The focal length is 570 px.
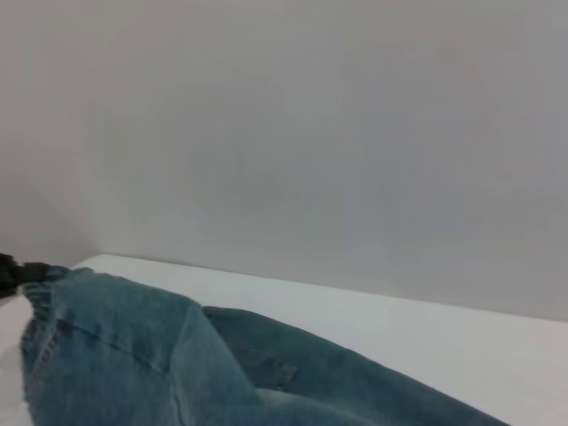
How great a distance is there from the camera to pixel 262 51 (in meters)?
0.468

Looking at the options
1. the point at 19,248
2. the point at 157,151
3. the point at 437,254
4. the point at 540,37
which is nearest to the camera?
the point at 540,37

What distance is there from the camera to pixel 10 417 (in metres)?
0.533

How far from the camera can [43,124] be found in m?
0.771

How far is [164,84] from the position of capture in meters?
0.568

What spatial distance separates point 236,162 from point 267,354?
0.198 m

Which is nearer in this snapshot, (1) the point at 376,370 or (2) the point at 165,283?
(1) the point at 376,370

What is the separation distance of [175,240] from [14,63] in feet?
0.997

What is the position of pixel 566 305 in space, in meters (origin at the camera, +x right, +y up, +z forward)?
(0.203, -0.066, 0.409)

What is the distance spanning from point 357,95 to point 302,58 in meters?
0.053

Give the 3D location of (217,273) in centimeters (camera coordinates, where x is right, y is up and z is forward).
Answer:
(-8.1, -7.3, 68.8)

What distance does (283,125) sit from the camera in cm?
49.6

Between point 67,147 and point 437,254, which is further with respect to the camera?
point 67,147

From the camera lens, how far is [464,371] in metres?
0.398

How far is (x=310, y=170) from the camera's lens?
0.503 metres

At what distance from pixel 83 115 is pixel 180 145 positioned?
0.169 meters

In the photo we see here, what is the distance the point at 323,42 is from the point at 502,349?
0.258 metres

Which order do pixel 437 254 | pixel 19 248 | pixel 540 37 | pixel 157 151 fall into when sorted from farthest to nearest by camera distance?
pixel 19 248
pixel 157 151
pixel 437 254
pixel 540 37

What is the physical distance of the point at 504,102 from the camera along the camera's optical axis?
0.364m

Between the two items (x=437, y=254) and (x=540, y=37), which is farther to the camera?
(x=437, y=254)

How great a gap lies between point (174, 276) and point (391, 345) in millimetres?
355

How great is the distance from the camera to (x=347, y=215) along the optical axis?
50.3 centimetres

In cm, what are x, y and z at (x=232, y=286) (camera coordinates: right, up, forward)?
(-5.8, -8.3, 64.3)
